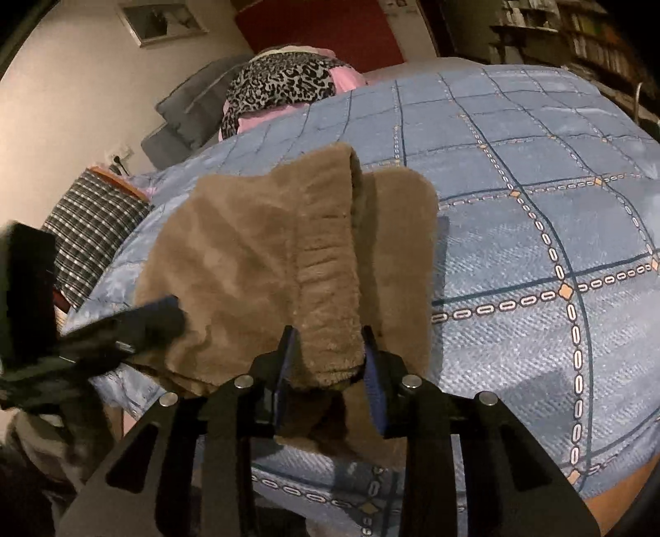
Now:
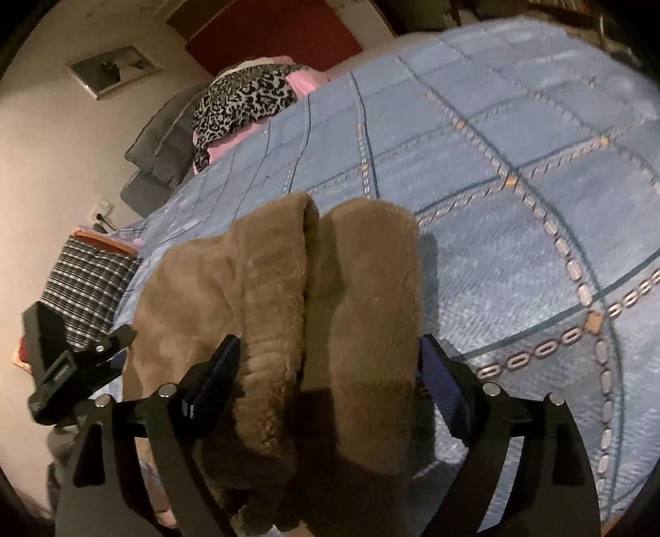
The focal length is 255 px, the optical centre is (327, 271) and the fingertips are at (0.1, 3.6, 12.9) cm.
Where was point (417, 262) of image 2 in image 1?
[435, 229]
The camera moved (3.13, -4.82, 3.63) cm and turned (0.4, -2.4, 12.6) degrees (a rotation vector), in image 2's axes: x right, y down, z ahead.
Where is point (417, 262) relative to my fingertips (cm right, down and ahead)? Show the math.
In image 1: (435, 229)
Lens distortion: too large to triangulate
Depth by eye ≈ 13.0 cm
Right of the camera ≈ 4.8 cm
Down from the camera ≈ -0.5 cm
From the fingertips = (right, down, depth) - fingertips = (4.8, -0.5, 13.0) - (0.1, 3.6, 12.9) = (4.7, -4.1, 0.1) cm
Between the fingers? no
